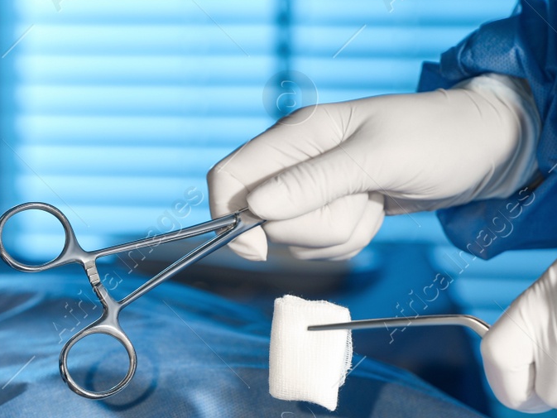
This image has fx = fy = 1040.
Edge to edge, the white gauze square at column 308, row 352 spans 3.5 centimetres.
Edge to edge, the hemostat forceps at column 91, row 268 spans 7.7 centimetres.
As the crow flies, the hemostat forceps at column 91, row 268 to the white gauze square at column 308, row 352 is 9.8 centimetres.
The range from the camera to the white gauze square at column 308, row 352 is 44.0 centimetres.
